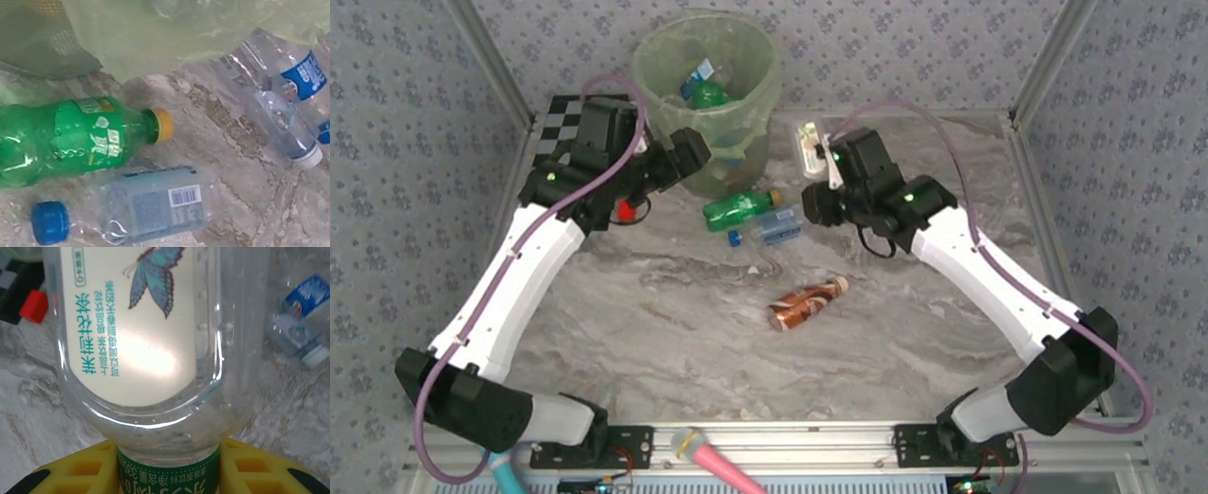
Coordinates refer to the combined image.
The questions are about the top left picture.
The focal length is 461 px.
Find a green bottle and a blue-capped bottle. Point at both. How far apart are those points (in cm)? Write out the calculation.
Green bottle: at (62, 137), depth ≈ 33.5 cm
Blue-capped bottle: at (126, 210), depth ≈ 35.5 cm
Difference across the image ≈ 7.2 cm
Depth difference = 35.5 - 33.5 = 2.0 cm
Total distance = √(difference across the image² + depth difference²) = √(7.2² + 2.0²) = 7.5 cm
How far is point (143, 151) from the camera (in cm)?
43.8
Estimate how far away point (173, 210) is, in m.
0.378
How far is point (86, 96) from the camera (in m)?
0.415
